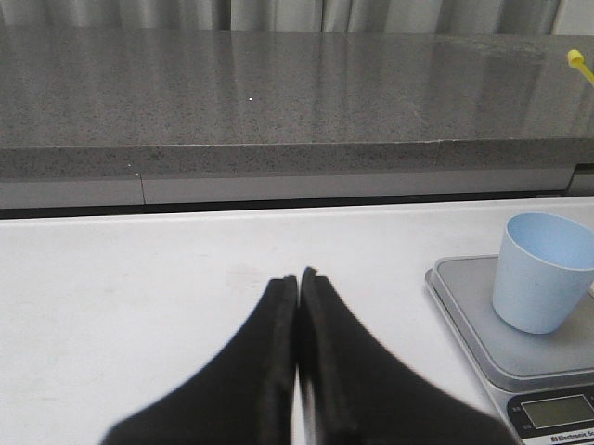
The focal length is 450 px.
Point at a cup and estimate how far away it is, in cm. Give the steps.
Position in the image: (545, 263)
Edge pixels: (535, 333), (554, 215)
Size in pixels = sqrt((554 - 535)**2 + (333 - 215)**2) = 120 px
Real size ~ 9.9 cm
Distance = focal length * real size / size in pixels = 450 * 9.9 / 120 = 37.1 cm
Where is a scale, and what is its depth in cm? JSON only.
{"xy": [536, 377], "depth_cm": 35.4}
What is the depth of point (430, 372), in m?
0.39
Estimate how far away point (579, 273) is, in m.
0.34
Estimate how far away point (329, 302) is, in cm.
10.4
